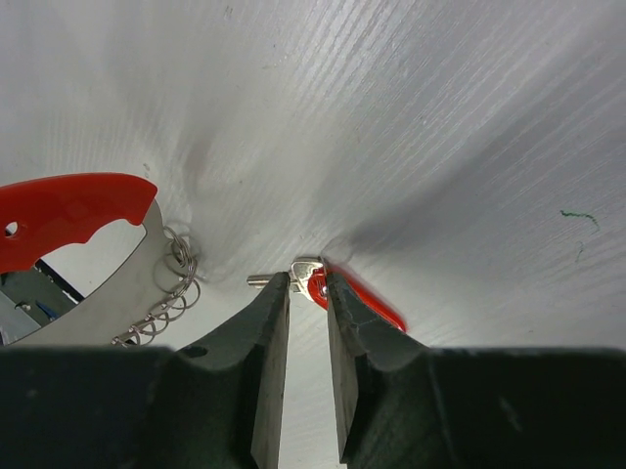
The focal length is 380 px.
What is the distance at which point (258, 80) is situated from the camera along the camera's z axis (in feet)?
0.43

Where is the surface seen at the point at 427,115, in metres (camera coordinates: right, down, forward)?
(0.034, -0.035, 0.111)

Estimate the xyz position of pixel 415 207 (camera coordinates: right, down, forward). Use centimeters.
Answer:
(3.5, -1.0, 12.9)

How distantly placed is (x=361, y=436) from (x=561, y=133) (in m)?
0.09

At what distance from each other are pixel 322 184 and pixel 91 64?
0.383ft

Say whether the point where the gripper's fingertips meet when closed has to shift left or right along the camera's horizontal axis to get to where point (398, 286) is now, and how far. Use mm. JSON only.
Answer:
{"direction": "right", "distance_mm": 36}

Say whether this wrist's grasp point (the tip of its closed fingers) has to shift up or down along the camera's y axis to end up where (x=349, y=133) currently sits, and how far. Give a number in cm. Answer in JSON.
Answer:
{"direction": "up", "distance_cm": 5.1}

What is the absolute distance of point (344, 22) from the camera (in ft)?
0.35

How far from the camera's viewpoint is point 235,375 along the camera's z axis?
43 millimetres

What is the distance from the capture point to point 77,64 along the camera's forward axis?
16.9 centimetres

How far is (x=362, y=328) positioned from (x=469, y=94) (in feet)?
0.23

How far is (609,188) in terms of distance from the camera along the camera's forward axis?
0.10 m

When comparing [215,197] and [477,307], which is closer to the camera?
[477,307]

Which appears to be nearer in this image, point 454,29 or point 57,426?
point 57,426

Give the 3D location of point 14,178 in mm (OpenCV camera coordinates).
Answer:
(-205, -40, 259)

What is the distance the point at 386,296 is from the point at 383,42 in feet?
0.31

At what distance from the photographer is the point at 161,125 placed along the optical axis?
16.4 centimetres

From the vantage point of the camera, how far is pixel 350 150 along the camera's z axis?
0.423 feet

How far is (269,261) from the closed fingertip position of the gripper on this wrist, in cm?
3.5

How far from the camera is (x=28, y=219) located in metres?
0.12

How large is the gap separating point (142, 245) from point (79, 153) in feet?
0.24

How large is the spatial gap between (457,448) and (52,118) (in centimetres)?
24.0

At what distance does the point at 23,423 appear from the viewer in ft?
0.10

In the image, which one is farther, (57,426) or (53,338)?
(53,338)

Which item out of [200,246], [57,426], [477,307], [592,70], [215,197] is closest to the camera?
[57,426]

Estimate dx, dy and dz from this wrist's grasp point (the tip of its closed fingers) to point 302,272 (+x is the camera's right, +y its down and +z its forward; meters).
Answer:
(-0.003, -0.001, 0.020)

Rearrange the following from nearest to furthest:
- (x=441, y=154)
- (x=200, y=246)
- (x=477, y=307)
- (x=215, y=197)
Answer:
(x=441, y=154)
(x=477, y=307)
(x=215, y=197)
(x=200, y=246)
